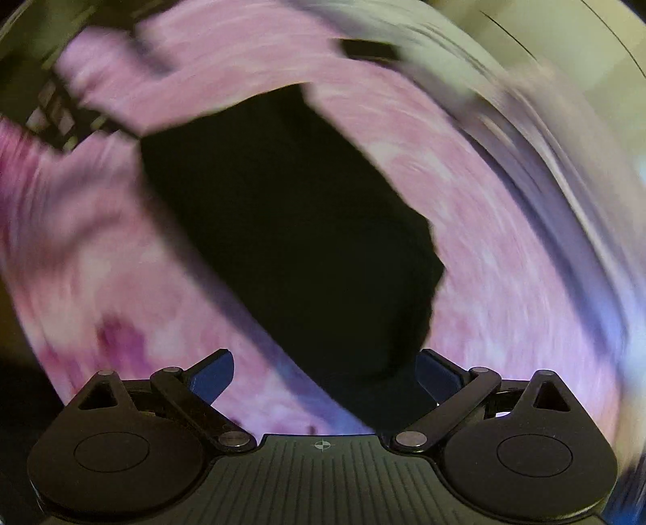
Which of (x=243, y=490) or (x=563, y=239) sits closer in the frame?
(x=243, y=490)

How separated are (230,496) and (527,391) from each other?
0.081 m

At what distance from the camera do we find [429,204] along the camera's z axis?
1.289ft

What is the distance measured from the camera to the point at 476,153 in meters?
0.529

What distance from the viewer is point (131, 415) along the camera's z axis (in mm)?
57

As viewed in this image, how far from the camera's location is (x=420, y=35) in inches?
19.79

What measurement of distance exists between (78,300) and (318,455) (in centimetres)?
26.4

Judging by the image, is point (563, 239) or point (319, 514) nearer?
point (319, 514)

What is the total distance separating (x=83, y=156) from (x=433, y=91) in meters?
0.677

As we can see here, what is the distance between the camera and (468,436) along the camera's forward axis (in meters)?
0.054

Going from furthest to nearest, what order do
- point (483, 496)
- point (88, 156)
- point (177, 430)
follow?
point (88, 156) → point (177, 430) → point (483, 496)

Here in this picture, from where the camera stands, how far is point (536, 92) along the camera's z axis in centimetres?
42.3

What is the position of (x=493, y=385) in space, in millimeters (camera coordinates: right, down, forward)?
(53, 32, 75)

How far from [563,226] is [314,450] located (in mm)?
737

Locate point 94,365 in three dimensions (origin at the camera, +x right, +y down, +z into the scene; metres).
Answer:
(-0.192, 0.072, 0.193)

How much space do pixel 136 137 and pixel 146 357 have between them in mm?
243

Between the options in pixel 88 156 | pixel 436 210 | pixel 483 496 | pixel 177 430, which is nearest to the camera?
pixel 483 496

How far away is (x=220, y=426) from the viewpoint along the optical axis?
62 mm

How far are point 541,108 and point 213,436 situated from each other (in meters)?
0.753

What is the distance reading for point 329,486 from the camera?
0.045 m

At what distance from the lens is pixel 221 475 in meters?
0.046

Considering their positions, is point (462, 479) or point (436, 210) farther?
point (436, 210)

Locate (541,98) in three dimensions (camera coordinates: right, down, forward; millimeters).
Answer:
(494, -407, 421)
